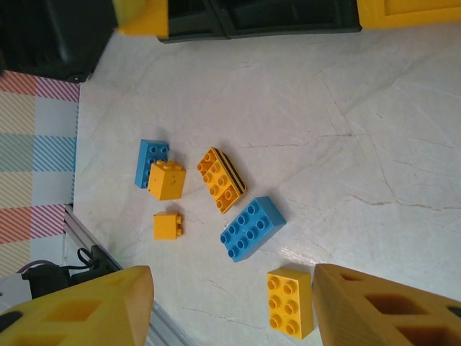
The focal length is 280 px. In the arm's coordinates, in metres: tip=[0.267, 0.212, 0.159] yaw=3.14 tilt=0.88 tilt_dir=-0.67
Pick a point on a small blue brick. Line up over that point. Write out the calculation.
Small blue brick: at (260, 220)
Spot straight below the gripper: (376, 228)
Gap right in the picture: about -0.087 m
Gap up in the picture: about 0.002 m
Picture right, in the arm's axes = (cos(yaw), sin(yaw)) = (cos(3.14), sin(3.14)) = (-1.000, 0.002)
Picture up, in the arm's axes = (-sin(yaw), cos(yaw)) = (-0.002, -1.000)
Move = gap right * picture right + gap up * picture up = -0.087 * (-1.000, 0.002) + 0.002 * (-0.002, -1.000) = (0.087, -0.002) m
Target = tip + move = (0.267, 0.212) + (0.087, -0.002) = (0.354, 0.210) m
Length of the move = sqrt(0.087^2 + (-0.002)^2) = 0.087 m
Lined up to begin with (within 0.02 m)? 0.087 >= 0.02, so no
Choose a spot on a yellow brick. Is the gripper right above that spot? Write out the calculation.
Yellow brick: at (289, 286)
Spot straight below the gripper: (376, 228)
Gap right in the picture: about -0.062 m
Gap up in the picture: about -0.051 m
Picture right, in the arm's axes = (cos(yaw), sin(yaw)) = (cos(3.14), sin(3.14)) = (-1.000, 0.002)
Picture up, in the arm's axes = (-sin(yaw), cos(yaw)) = (-0.002, -1.000)
Move = gap right * picture right + gap up * picture up = -0.062 * (-1.000, 0.002) + (-0.051) * (-0.002, -1.000) = (0.062, 0.051) m
Target = tip + move = (0.267, 0.212) + (0.062, 0.051) = (0.329, 0.263) m
Length of the move = sqrt(0.062^2 + 0.051^2) = 0.080 m
Lined up (within 0.02 m)? 0.080 >= 0.02, so no
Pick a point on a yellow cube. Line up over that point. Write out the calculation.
Yellow cube: at (167, 176)
Spot straight below the gripper: (376, 228)
Gap right in the picture: about -0.224 m
Gap up in the picture: about 0.044 m
Picture right, in the arm's axes = (cos(yaw), sin(yaw)) = (cos(3.14), sin(3.14)) = (-1.000, 0.002)
Picture up, in the arm's axes = (-sin(yaw), cos(yaw)) = (-0.002, -1.000)
Move = gap right * picture right + gap up * picture up = -0.224 * (-1.000, 0.002) + 0.044 * (-0.002, -1.000) = (0.224, -0.044) m
Target = tip + move = (0.267, 0.212) + (0.224, -0.044) = (0.491, 0.168) m
Length of the move = sqrt(0.224^2 + (-0.044)^2) = 0.228 m
Lined up to begin with (within 0.02 m)? 0.228 >= 0.02, so no
